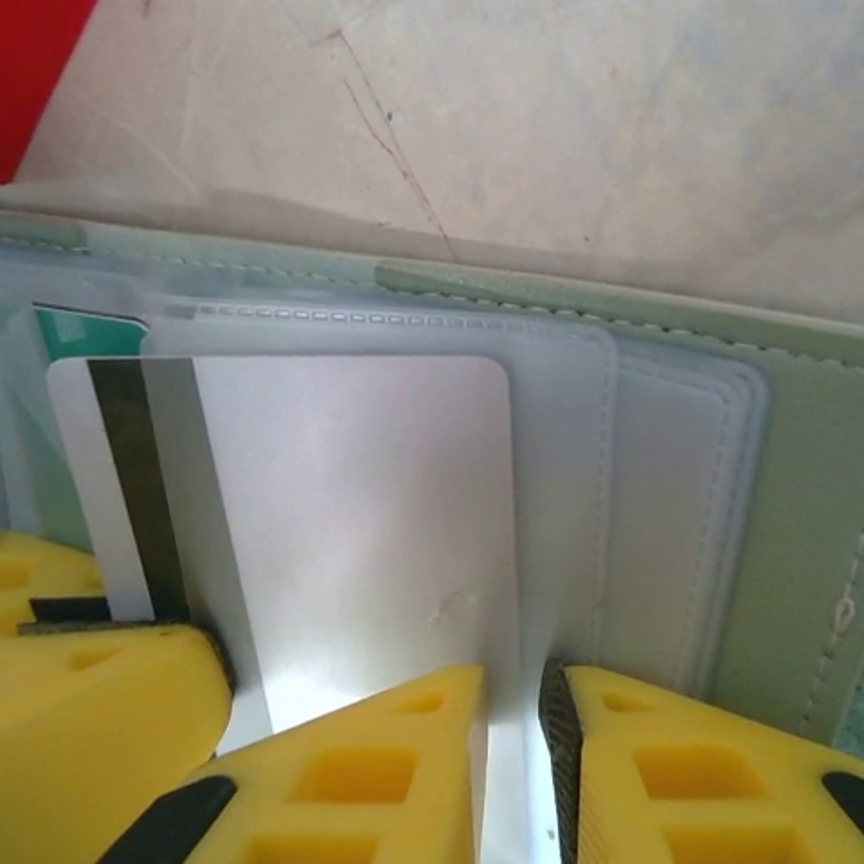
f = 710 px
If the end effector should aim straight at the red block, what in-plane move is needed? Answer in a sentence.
Relative to where the gripper currently aims, the red block lies 5.8 centimetres to the left and 7.7 centimetres up.
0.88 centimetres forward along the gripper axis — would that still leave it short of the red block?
Yes.
